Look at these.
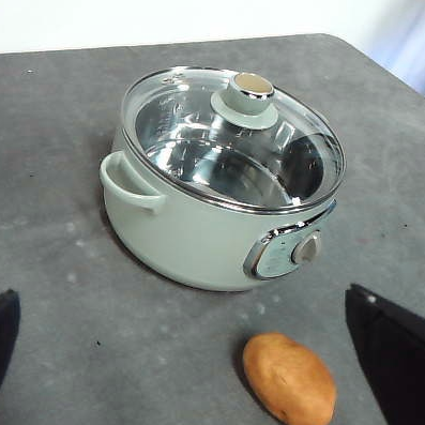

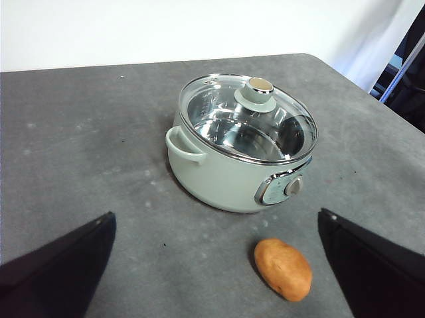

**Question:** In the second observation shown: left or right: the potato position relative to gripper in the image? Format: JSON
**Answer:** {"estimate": "right"}

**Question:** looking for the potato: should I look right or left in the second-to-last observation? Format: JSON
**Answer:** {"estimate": "right"}

